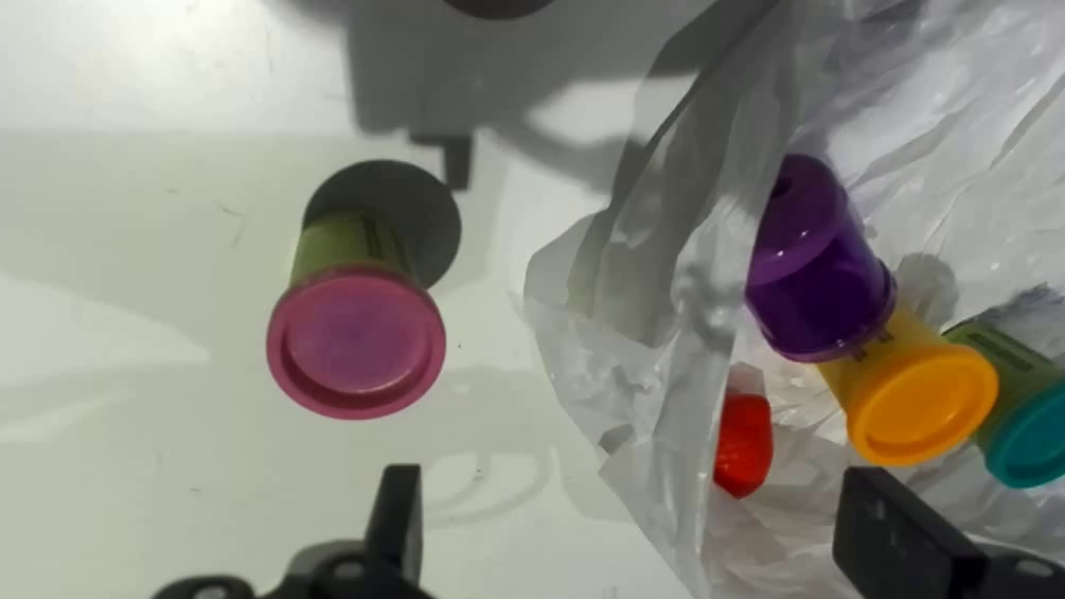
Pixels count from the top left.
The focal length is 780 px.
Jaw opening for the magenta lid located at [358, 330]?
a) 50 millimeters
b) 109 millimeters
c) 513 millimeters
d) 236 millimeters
a) 50 millimeters
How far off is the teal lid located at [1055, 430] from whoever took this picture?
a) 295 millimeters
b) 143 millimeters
a) 295 millimeters
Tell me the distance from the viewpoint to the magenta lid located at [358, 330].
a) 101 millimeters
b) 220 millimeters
b) 220 millimeters
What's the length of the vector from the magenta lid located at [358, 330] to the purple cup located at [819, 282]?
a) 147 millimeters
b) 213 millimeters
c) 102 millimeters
a) 147 millimeters
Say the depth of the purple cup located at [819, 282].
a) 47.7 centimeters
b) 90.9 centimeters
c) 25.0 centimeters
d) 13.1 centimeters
c) 25.0 centimeters
